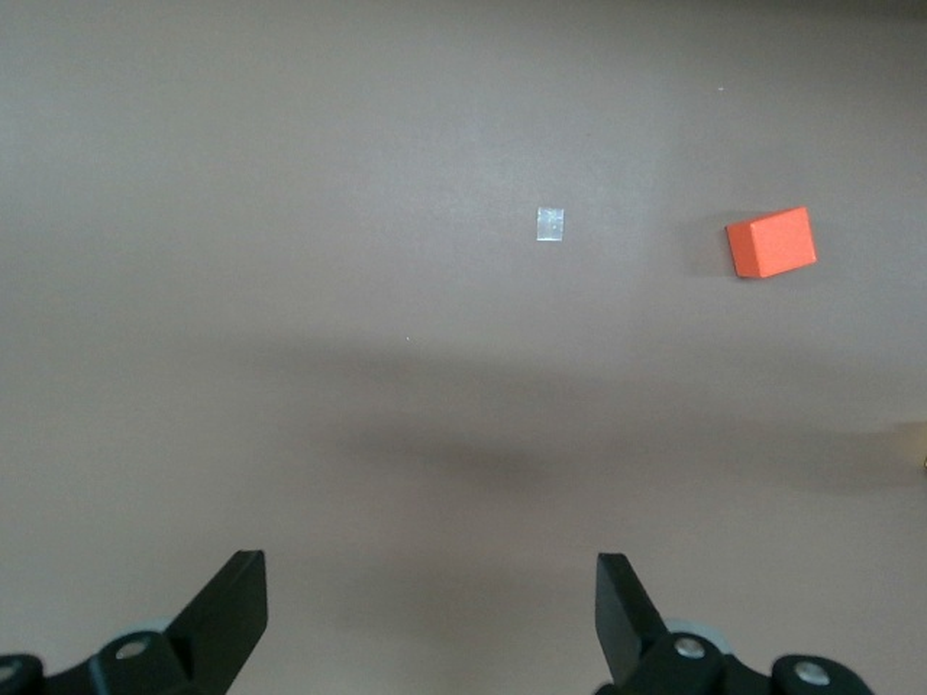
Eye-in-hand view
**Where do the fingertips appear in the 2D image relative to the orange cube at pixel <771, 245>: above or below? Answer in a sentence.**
The fingertips appear below the orange cube at pixel <771, 245> in the 2D image.

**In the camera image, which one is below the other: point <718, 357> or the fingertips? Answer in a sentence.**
In the camera image, the fingertips are below point <718, 357>.

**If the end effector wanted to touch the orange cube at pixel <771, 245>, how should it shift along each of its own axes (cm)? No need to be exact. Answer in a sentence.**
It's 27 centimeters to the right, 13 centimeters up and 32 centimeters forward.

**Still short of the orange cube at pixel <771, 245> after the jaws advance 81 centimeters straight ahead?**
Nope

